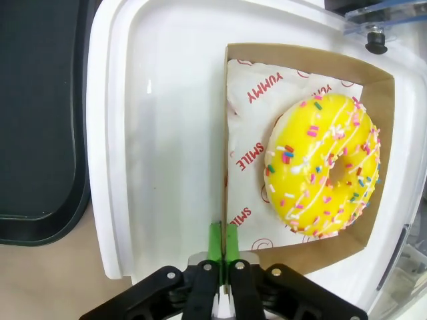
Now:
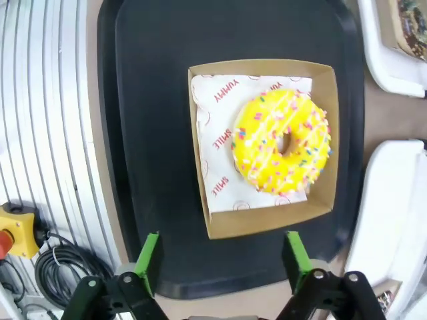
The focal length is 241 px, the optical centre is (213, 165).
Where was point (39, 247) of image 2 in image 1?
out of view
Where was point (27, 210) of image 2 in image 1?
out of view
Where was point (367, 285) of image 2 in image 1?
on the gripper
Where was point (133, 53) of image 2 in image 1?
out of view
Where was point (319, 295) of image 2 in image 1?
on the gripper
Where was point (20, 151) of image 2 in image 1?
out of view
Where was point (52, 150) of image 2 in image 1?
out of view
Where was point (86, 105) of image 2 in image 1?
out of view
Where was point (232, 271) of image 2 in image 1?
out of view
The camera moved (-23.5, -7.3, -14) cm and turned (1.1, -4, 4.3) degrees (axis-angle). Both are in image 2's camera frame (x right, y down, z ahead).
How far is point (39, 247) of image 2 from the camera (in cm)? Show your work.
Same point in image 1: out of view, so can't triangulate
Estimated depth ≈ 32.4 cm
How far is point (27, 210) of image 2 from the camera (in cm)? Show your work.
Same point in image 1: out of view, so can't triangulate
Estimated depth ≈ 31.7 cm
